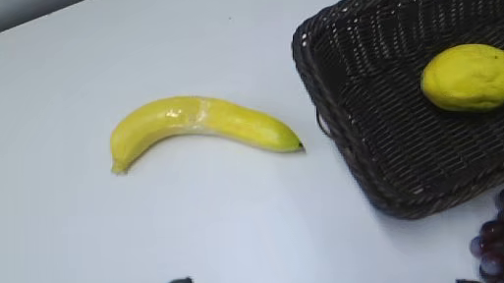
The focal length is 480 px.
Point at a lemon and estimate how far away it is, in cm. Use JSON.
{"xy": [472, 78], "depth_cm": 43.2}
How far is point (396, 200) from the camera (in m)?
0.36
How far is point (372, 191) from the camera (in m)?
0.37
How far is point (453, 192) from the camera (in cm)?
36.2
